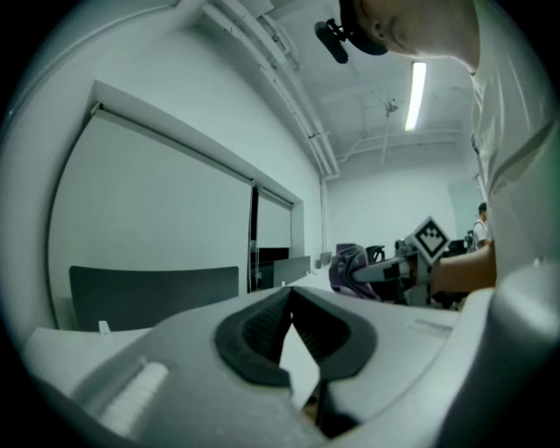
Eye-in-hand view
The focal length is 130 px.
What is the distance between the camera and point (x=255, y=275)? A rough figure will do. Somewhere near 47 inches.
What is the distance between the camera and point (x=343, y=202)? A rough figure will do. Somewhere near 115 inches.
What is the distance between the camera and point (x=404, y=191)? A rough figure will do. Somewhere near 88 inches.
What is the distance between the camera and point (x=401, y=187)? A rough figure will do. Somewhere near 90 inches.
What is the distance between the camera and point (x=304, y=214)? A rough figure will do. Somewhere near 75 inches.
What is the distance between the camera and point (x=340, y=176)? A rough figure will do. Somewhere near 120 inches.
